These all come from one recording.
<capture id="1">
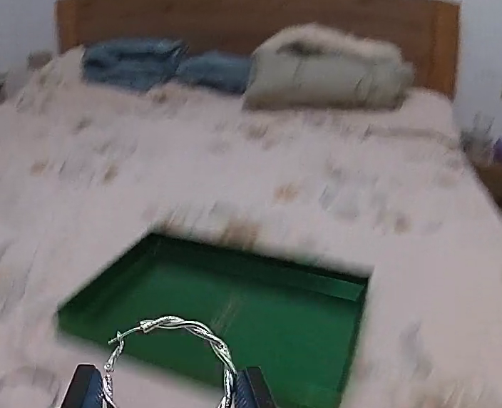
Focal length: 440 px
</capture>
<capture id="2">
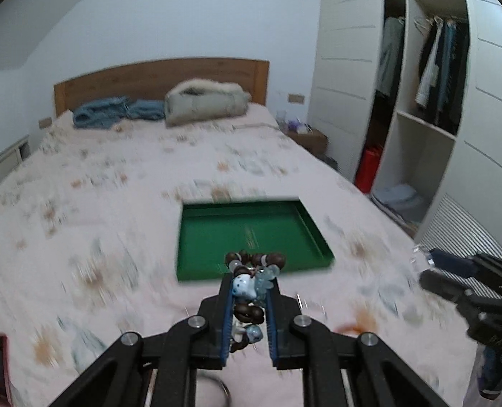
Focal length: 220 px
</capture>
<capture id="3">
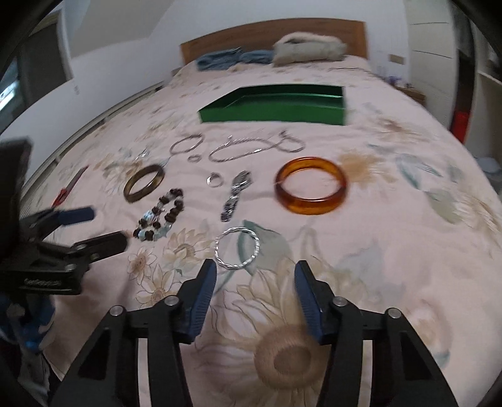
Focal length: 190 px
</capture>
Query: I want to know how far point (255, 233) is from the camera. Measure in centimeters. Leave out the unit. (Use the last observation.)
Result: 16.7
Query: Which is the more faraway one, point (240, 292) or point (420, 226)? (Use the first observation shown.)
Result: point (420, 226)
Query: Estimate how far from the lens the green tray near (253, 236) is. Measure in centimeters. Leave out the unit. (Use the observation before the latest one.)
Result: 48.4
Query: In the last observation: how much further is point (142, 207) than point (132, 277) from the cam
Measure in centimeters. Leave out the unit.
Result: 6.7
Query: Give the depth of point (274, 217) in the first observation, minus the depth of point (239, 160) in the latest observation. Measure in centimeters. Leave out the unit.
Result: 46.4
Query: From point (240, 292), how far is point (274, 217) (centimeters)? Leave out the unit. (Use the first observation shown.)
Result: 21.6
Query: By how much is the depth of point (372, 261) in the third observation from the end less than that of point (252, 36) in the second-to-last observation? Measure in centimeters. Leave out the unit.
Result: 85.9
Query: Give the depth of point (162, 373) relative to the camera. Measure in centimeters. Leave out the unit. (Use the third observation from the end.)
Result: 38.3
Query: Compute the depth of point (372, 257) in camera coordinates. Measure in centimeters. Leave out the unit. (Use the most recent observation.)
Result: 12.6
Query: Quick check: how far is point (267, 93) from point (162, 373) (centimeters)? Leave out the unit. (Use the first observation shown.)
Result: 114.8
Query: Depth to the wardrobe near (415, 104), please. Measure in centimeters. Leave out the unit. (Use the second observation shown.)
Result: 99.7
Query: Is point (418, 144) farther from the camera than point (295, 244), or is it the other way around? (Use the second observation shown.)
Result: point (418, 144)
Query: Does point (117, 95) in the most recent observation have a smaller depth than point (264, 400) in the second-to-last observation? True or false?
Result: False.
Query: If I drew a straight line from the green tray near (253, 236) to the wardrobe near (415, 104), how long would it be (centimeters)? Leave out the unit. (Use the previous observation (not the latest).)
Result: 134.0
